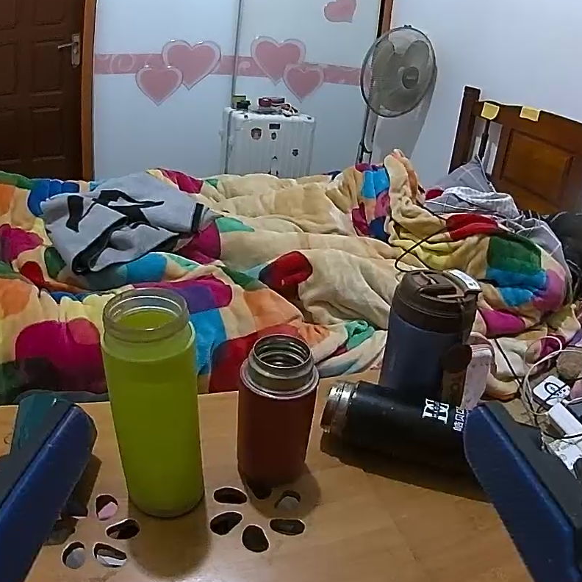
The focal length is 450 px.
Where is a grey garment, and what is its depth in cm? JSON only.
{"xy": [133, 214], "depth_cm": 87.2}
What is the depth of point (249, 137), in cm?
182.3
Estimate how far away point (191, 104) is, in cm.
210.5
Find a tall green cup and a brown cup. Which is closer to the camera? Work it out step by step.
Tall green cup: at (150, 345), depth ≈ 25.7 cm
Brown cup: at (280, 378), depth ≈ 31.5 cm
Depths: 25.7 < 31.5
Closer: tall green cup
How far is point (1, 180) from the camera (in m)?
0.979
